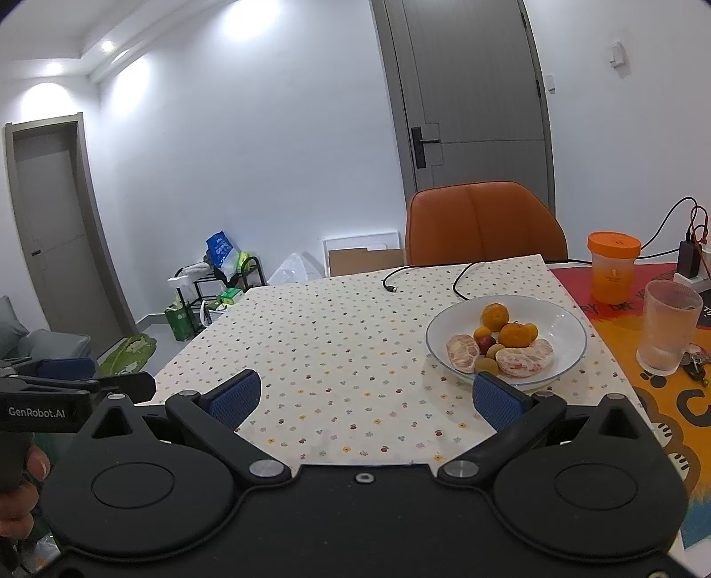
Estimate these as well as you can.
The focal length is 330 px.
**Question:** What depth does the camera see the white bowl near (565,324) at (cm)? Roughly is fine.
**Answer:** 38 centimetres

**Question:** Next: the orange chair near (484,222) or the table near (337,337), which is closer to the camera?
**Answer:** The table

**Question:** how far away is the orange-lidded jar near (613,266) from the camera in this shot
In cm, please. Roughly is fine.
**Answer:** 43 centimetres

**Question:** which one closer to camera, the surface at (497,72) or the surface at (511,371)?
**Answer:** The surface at (511,371)

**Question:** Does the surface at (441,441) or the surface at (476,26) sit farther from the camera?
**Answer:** The surface at (476,26)

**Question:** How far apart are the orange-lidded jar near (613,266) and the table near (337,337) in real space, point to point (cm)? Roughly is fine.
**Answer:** 47 centimetres

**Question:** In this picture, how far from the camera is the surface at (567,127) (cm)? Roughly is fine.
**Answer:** 128 centimetres

